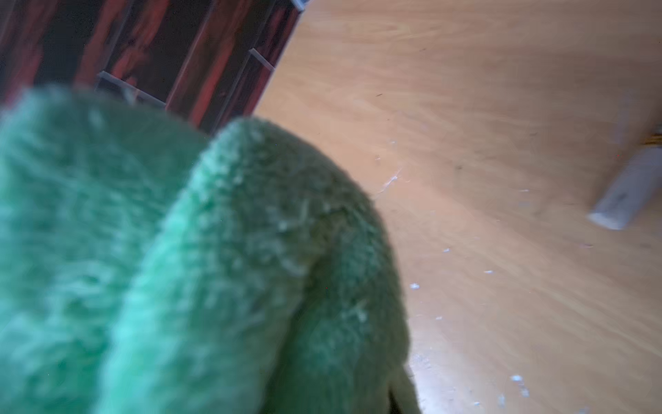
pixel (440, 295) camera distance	27.2 centimetres
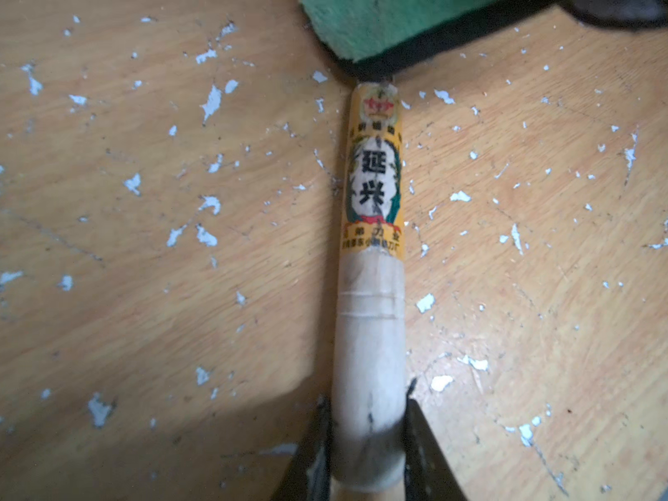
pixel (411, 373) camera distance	10.4 centimetres
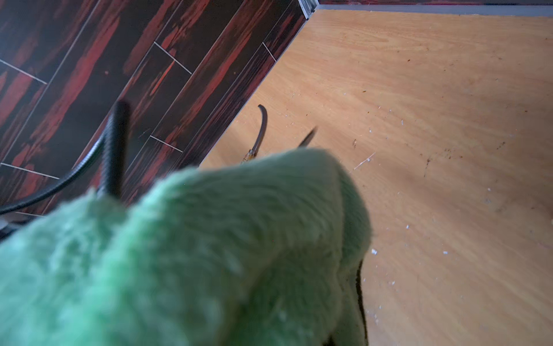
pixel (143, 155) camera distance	65.0 centimetres
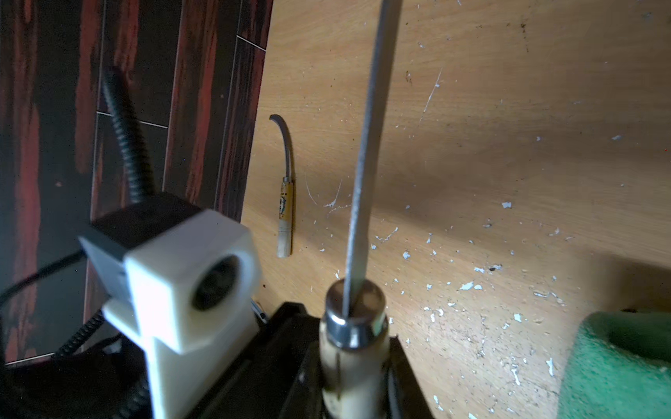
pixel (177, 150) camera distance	60.9 centimetres
